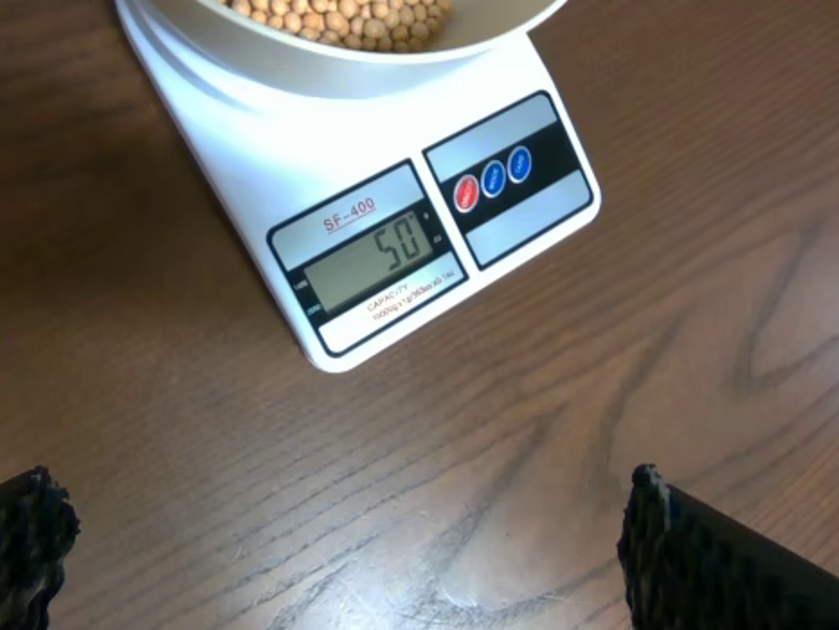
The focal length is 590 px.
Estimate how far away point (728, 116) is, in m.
0.304
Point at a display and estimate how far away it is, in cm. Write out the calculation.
Position in the image: (389, 251)
Edges: (313, 290), (423, 232)
Span in pixels = sqrt((423 - 313)**2 + (290 - 232)**2) = 124 px
Real span ~ 5.1 cm
Depth = focal length * real span / span in pixels = 590 * 5.1 / 124 = 24.3 cm
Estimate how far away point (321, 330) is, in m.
0.222
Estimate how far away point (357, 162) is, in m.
0.227
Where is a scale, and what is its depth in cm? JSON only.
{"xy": [396, 195], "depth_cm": 23.2}
